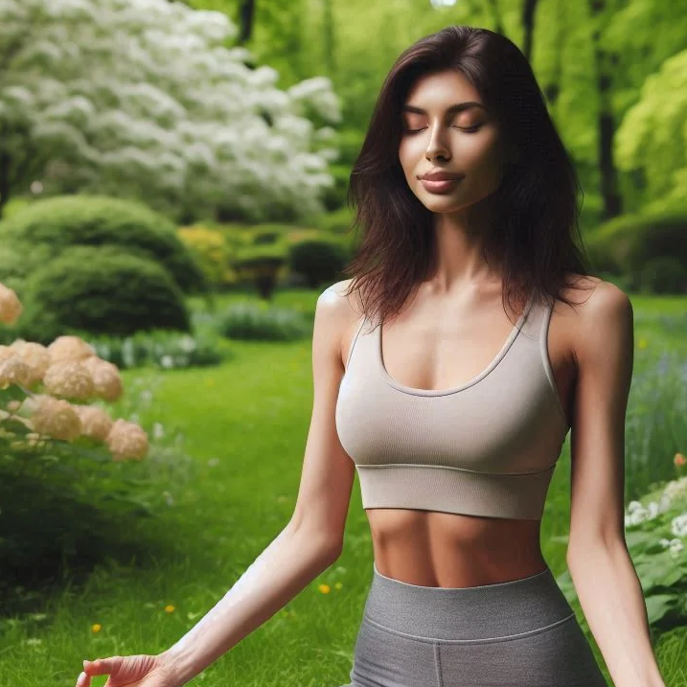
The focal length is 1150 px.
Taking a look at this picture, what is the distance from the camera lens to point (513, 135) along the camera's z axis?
2.38 meters

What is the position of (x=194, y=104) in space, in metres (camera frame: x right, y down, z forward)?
(-1.86, -2.96, 14.36)

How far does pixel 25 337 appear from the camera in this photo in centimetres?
996

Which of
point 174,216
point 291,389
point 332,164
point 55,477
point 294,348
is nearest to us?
point 55,477

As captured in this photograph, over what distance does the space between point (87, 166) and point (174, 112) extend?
1251 mm

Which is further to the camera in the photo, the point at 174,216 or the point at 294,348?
the point at 174,216

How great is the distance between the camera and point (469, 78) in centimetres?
232

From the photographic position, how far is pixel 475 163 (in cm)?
233

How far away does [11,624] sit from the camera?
387cm

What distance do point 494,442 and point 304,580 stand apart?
0.56 m

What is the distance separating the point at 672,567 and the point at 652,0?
1430 centimetres

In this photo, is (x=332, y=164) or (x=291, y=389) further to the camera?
(x=332, y=164)

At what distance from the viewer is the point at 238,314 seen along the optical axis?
12415 mm

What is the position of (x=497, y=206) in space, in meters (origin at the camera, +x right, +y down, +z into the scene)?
(0.33, -0.29, 2.44)

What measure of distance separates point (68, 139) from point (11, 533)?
29.5ft

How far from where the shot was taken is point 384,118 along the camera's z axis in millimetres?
2439

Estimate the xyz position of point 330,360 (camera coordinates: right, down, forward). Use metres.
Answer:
(-0.03, 0.04, 2.58)

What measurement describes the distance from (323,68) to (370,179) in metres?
28.1

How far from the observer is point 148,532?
16.4 feet

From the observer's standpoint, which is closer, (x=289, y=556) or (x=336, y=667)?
(x=289, y=556)

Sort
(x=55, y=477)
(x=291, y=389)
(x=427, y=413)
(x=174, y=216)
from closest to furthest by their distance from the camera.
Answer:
1. (x=427, y=413)
2. (x=55, y=477)
3. (x=291, y=389)
4. (x=174, y=216)

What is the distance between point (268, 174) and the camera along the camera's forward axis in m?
14.9

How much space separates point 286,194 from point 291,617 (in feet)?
39.3
